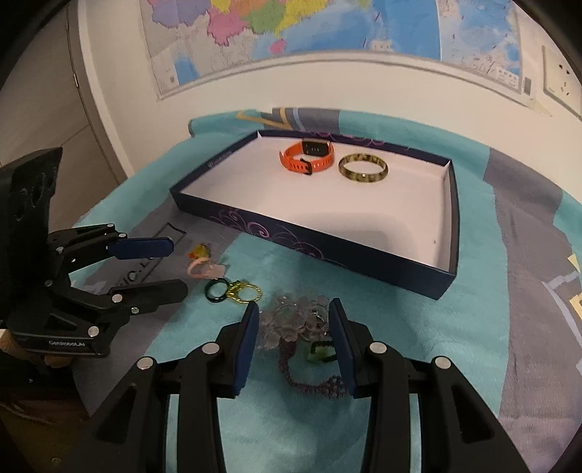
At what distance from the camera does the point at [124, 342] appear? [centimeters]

14.2 centimeters

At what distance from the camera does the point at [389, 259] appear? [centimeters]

13.3 centimeters

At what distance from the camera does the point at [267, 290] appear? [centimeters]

16.4 centimeters

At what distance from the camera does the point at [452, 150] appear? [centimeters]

24.4 centimeters

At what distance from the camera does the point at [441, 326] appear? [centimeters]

12.1 centimeters

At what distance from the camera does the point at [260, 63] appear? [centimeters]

31.7 centimeters

